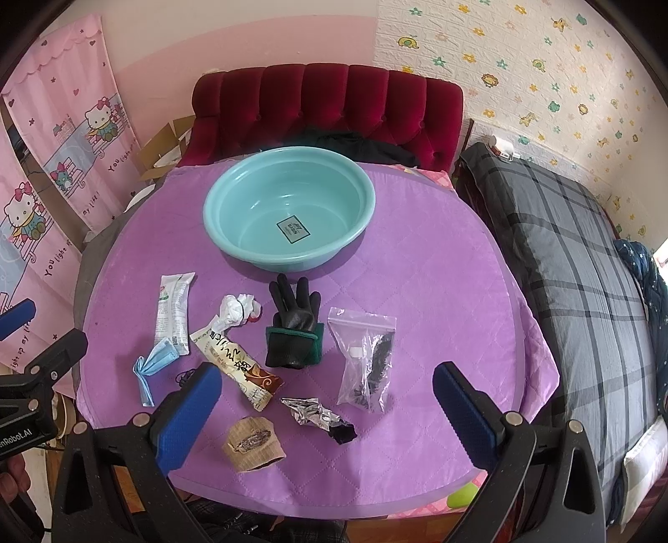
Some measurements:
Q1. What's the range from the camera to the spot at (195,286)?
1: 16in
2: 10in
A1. 1: 16in

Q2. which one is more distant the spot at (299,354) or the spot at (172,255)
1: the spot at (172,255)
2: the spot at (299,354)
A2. 1: the spot at (172,255)

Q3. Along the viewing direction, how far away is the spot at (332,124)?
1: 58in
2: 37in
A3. 2: 37in

